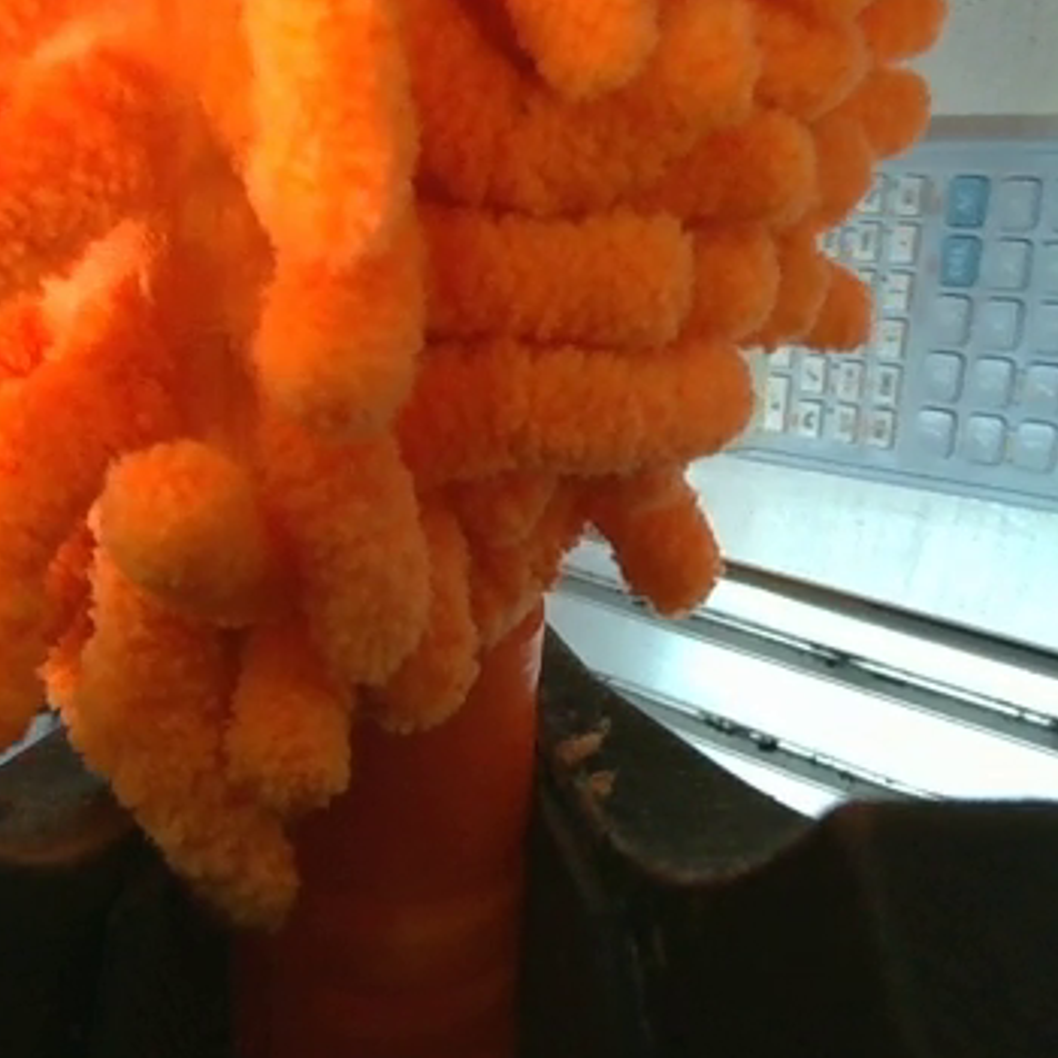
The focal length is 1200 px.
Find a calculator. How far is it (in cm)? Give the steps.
Position in the image: (1035, 267)
Opposite edges: (947, 492), (1007, 140)
Span in the image = sqrt((1007 - 947)^2 + (492 - 140)^2) = 357 px
Actual span ≈ 8.0 cm
Depth = focal length * actual span / span in the image = 1200 * 8.0 / 357 = 26.9 cm
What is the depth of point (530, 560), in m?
0.08
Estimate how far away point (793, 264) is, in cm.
8.8
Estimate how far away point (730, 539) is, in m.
0.33
